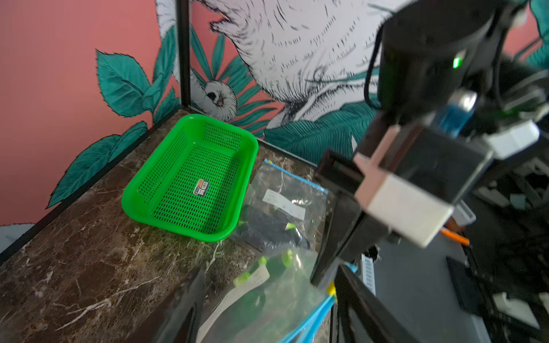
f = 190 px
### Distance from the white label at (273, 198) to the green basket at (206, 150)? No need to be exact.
0.29m

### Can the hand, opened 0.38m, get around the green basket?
yes

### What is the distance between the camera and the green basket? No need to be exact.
0.70m

